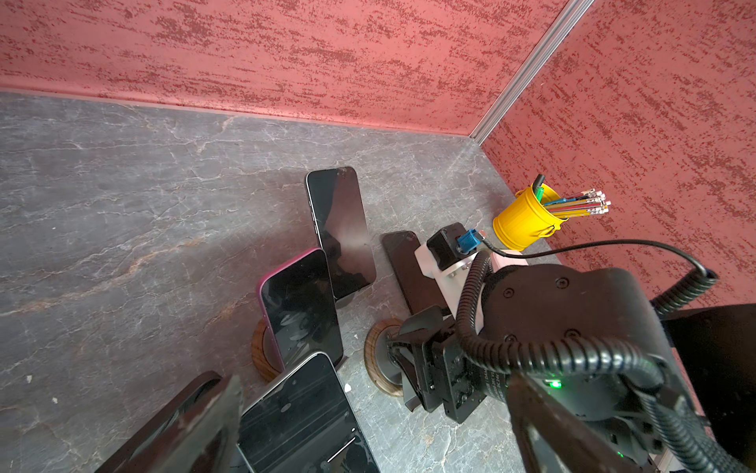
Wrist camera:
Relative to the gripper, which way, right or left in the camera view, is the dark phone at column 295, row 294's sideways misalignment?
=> left
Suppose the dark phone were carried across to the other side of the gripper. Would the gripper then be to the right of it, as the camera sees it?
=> no
